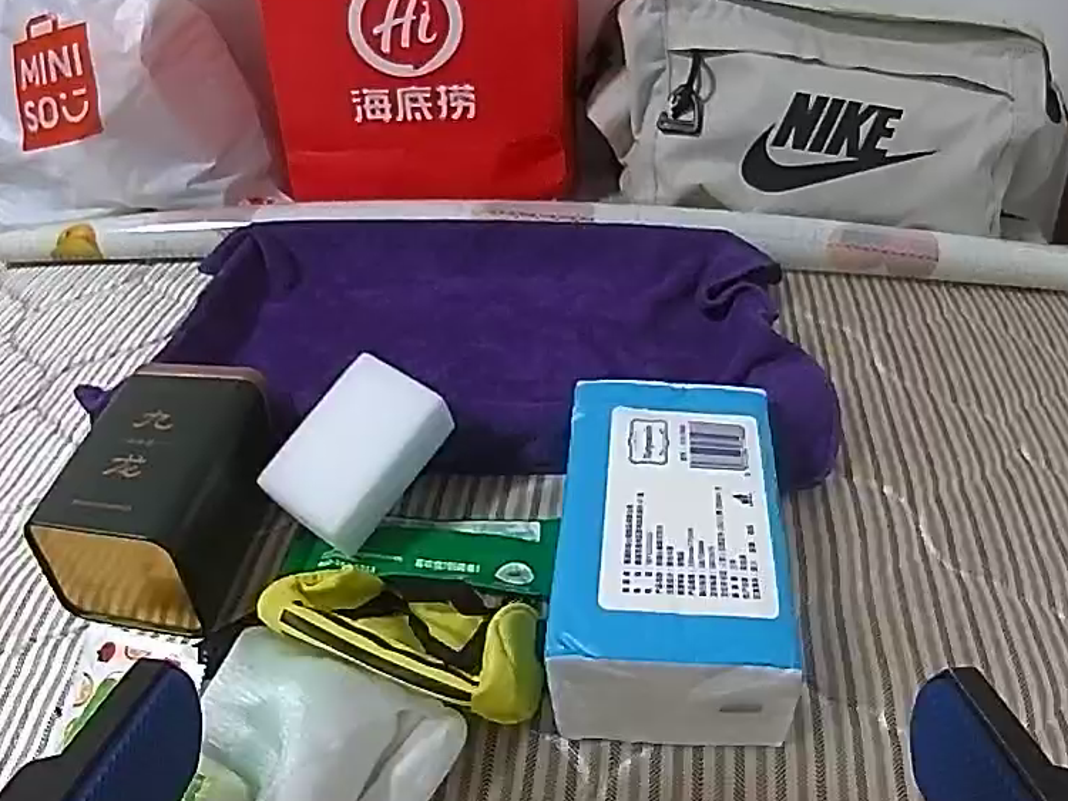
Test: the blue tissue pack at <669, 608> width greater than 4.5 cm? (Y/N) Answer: Y
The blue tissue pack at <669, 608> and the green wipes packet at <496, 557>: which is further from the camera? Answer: green wipes packet
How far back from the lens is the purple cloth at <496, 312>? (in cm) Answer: 54.9
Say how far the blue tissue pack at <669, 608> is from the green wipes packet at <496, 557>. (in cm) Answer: 11.5
